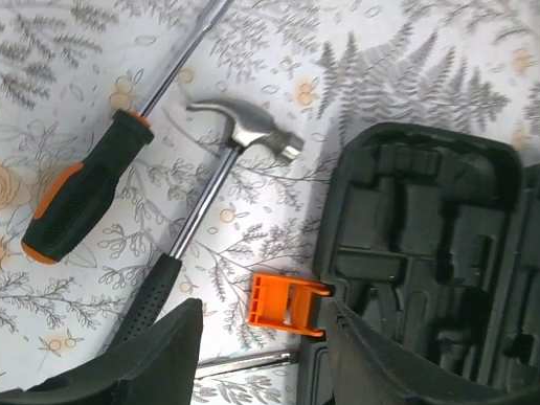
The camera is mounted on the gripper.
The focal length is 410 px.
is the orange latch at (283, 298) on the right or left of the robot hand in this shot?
right
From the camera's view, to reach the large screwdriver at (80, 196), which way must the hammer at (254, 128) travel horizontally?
left
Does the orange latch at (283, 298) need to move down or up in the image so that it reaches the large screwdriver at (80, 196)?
up
